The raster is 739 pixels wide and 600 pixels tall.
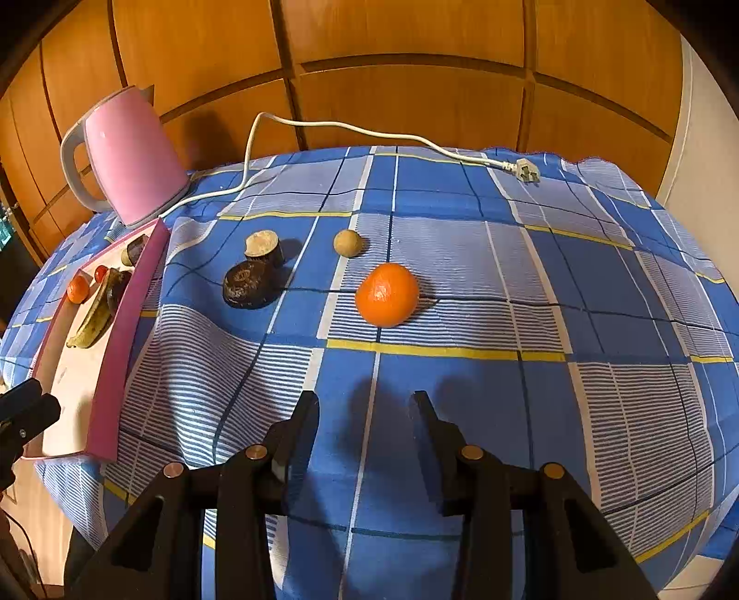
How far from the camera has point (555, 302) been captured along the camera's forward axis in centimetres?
18.7

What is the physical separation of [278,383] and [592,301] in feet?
0.834

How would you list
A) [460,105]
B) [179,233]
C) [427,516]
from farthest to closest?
1. [460,105]
2. [179,233]
3. [427,516]

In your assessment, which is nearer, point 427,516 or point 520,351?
point 427,516

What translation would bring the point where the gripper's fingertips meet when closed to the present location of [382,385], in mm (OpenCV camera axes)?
(10, 0, 32)

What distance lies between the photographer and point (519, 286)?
0.200m

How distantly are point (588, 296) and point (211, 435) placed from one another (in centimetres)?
28.8

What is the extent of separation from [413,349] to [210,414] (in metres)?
0.125

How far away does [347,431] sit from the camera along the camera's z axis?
14.4 centimetres

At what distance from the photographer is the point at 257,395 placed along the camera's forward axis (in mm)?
160

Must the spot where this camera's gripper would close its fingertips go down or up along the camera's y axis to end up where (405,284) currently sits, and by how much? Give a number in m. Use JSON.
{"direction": "up", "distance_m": 0.059}

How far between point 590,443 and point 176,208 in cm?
53.6

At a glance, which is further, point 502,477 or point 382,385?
point 382,385

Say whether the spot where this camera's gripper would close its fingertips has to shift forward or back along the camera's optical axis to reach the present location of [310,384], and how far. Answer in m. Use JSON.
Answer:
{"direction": "forward", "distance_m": 0.035}

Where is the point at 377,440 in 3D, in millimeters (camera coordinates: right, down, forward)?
(7, 62, 140)

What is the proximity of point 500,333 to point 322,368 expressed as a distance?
119 millimetres

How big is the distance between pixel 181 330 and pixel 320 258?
0.129m

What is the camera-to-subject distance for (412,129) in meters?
0.386

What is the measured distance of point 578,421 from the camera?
128 millimetres

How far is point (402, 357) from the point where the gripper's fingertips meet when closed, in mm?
51

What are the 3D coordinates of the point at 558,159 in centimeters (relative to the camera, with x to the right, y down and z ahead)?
(35.0, -29.1, 35.8)

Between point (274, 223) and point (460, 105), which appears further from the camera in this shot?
point (460, 105)

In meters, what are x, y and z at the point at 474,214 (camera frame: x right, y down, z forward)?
(0.114, -0.111, 0.262)

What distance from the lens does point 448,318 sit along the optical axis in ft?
0.617

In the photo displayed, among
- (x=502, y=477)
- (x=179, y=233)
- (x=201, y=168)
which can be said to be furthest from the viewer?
(x=201, y=168)

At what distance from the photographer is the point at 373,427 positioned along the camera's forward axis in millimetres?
145

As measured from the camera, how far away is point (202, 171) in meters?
0.421
